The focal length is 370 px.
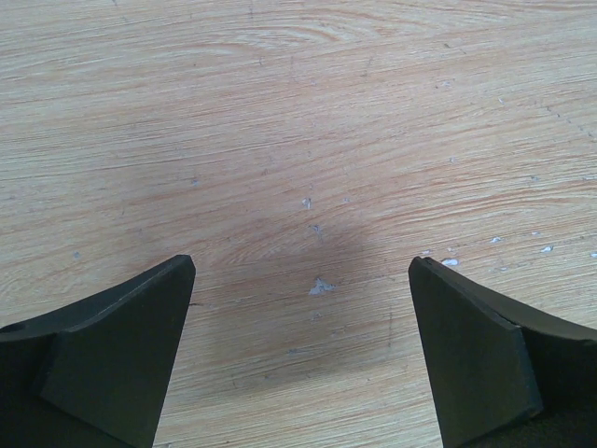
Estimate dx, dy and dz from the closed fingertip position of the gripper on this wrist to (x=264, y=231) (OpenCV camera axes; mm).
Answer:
(-10, -15, 32)

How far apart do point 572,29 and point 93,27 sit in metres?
0.29

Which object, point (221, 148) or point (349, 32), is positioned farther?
point (349, 32)

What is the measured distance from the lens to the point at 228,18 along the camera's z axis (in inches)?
8.47

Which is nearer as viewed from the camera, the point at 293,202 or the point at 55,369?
the point at 55,369

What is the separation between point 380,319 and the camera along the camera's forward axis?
173mm

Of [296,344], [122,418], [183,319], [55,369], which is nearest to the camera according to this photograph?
[55,369]

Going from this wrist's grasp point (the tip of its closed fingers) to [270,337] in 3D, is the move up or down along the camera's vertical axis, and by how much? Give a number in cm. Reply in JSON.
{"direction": "down", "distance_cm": 3.4}

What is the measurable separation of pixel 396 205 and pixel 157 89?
0.474 ft

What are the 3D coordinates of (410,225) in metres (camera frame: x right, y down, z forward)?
(0.058, 0.000, 0.186)

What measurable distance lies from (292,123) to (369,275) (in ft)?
0.30

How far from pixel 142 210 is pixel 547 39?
0.846 ft

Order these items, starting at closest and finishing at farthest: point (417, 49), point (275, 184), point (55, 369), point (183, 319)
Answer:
point (55, 369) < point (183, 319) < point (275, 184) < point (417, 49)

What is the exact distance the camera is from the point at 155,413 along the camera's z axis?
0.11 m

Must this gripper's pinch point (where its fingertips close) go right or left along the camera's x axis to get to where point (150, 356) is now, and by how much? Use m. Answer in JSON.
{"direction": "left", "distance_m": 0.038}

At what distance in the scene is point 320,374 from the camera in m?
0.17

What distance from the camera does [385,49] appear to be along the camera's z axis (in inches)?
8.45

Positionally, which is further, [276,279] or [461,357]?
[276,279]

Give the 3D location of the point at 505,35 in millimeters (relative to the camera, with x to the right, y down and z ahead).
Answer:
(128, -116, 221)

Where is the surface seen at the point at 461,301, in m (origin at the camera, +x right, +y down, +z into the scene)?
(0.045, 0.021, 0.099)

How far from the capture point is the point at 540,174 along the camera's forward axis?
0.647 feet

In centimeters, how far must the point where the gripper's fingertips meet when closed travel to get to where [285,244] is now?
3.2

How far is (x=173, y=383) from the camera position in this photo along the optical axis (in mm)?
161

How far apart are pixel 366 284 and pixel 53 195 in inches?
6.35

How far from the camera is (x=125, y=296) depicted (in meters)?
0.10

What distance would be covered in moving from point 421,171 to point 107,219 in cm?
16.2

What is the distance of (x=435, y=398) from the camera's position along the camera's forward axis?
0.391 ft
